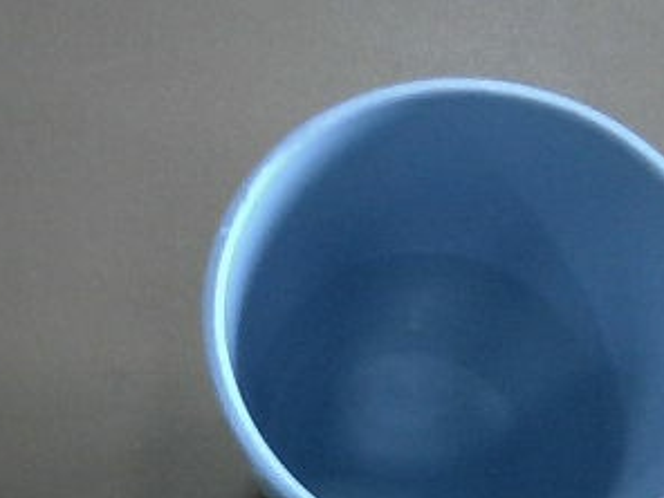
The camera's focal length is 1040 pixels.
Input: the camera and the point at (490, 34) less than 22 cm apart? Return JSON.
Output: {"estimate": false}
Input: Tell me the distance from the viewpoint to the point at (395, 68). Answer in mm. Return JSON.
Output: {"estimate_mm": 294}
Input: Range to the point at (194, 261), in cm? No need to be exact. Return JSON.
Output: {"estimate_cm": 27}
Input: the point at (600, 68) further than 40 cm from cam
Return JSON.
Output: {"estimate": false}
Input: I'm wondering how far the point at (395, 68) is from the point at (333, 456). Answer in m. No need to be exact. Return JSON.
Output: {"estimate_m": 0.12}
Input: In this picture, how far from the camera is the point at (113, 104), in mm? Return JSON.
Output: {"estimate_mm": 288}
